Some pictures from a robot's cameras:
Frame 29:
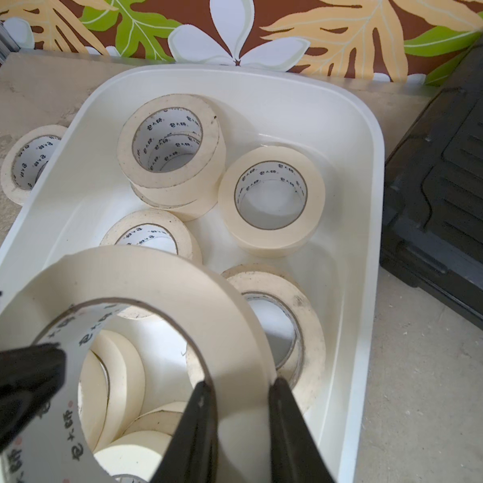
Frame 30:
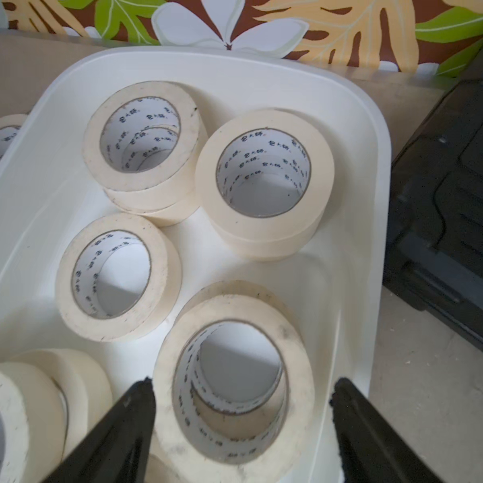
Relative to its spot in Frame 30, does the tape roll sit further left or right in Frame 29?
Right
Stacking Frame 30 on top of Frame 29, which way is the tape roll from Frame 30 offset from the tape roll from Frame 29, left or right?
Left
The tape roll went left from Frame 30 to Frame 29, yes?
No
